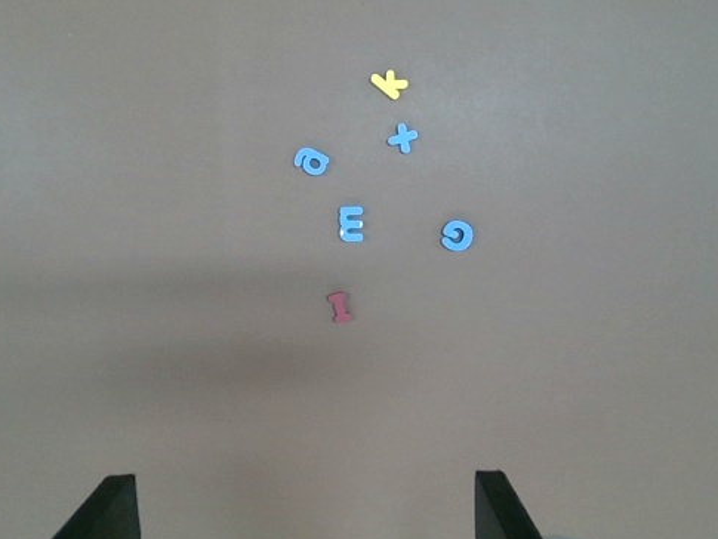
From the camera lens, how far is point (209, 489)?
25.51 inches

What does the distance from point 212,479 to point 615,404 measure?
0.459m

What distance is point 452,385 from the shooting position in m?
0.630

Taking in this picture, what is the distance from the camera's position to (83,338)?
62.0cm

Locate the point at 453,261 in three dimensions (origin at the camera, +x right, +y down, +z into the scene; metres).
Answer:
(0.100, -0.008, 0.608)

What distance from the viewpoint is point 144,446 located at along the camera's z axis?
64.0 cm

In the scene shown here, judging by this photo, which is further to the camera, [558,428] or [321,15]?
[558,428]

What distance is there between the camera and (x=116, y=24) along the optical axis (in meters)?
0.570

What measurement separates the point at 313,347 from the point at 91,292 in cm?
24.8

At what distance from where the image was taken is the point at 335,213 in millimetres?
600

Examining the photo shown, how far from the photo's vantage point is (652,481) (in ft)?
2.129

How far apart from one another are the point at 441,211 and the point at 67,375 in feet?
1.475

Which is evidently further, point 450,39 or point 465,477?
point 465,477

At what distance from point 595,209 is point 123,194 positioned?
494 mm

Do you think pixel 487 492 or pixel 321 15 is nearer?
pixel 487 492

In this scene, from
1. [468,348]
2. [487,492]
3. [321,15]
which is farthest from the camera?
[468,348]

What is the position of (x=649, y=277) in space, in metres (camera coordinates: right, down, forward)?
(0.307, 0.009, 0.612)

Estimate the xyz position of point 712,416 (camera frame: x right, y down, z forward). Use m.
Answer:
(0.391, 0.163, 0.637)

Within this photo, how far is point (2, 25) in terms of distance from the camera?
56.9cm

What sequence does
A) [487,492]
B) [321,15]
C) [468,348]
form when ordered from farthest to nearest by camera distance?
[468,348] > [321,15] > [487,492]

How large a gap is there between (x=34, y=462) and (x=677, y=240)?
752mm

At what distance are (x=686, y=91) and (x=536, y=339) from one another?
293 mm

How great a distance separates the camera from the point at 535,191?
1.959ft
